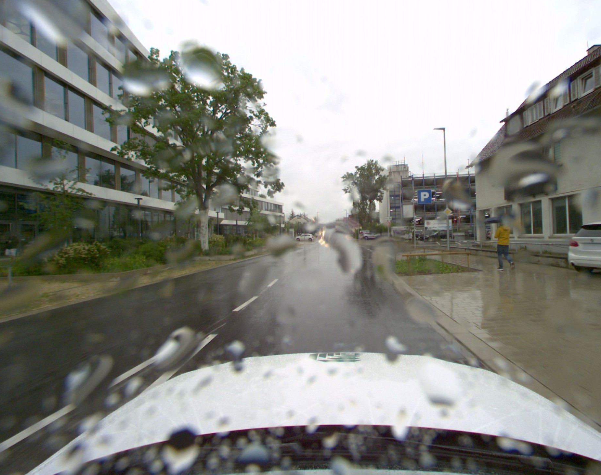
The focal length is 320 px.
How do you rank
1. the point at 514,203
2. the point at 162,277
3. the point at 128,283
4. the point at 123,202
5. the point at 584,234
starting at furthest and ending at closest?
1. the point at 123,202
2. the point at 514,203
3. the point at 162,277
4. the point at 128,283
5. the point at 584,234

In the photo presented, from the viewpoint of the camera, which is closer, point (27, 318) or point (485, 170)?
point (27, 318)

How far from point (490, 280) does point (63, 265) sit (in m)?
15.1

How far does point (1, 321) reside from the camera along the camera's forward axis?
6457 mm

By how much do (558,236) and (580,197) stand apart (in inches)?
86.7

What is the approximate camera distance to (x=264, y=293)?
847cm

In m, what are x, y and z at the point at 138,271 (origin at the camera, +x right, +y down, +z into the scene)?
(-6.00, 1.25, 12.51)

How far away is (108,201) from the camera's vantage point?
34.2m

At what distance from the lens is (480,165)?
22.8 meters

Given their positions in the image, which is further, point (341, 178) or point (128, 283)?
point (341, 178)

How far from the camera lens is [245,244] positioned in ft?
85.5

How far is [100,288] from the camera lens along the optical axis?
995 cm

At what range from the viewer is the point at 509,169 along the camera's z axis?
64.2 feet

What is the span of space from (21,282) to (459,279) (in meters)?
14.1

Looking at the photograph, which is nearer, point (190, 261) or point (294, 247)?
point (190, 261)

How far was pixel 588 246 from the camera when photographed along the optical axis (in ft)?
26.1

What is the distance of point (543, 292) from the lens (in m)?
6.69

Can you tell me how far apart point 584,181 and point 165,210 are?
1735 inches

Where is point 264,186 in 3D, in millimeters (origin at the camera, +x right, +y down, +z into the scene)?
(-2700, -4035, 25375)

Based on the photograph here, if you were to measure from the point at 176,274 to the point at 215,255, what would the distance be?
6.56m

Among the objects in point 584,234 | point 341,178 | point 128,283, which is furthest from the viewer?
point 341,178

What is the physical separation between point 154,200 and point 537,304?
41896 mm

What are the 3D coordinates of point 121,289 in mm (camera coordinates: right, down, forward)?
(-5223, 1507, 9899)
